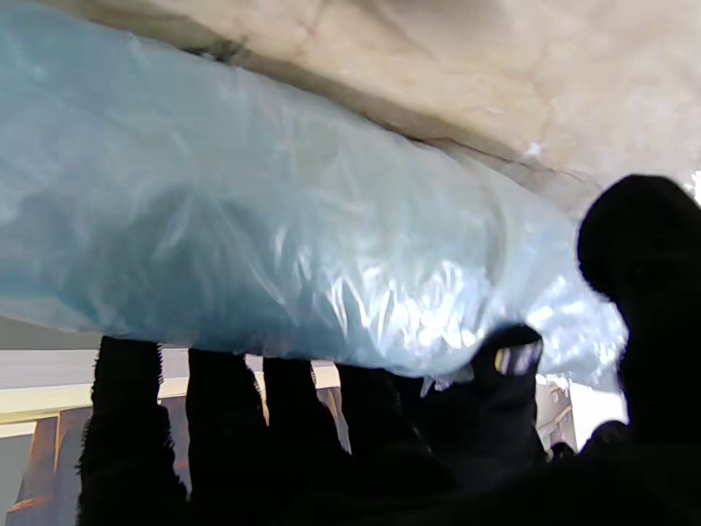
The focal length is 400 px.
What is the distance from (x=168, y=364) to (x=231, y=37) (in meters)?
0.406

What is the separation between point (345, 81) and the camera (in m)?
0.126

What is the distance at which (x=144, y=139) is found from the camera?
0.267 ft

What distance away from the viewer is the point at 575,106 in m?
0.148

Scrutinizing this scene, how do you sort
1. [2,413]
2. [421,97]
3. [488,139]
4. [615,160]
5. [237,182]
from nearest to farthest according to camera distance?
[237,182] < [421,97] < [488,139] < [615,160] < [2,413]

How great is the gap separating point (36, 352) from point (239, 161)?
0.366 meters

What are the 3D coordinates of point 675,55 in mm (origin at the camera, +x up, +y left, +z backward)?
(60, -94, -124)

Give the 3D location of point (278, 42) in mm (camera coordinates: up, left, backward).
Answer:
(61, 20, -108)

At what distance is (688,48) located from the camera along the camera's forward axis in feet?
0.398

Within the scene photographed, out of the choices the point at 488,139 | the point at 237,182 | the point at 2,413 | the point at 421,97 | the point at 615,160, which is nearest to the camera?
the point at 237,182

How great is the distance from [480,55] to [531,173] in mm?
97

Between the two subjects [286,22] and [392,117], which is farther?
[392,117]

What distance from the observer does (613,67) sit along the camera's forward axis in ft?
0.419

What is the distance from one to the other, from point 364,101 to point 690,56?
0.315 ft

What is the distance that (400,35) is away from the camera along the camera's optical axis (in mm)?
109

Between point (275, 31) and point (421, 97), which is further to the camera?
point (421, 97)

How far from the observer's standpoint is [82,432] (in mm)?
341

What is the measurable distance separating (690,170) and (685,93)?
0.274 ft

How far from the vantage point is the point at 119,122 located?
0.261ft

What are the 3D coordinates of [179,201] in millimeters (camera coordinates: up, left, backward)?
(14, 38, -85)

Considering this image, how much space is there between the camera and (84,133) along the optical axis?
0.252ft

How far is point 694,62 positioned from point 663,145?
0.060 meters
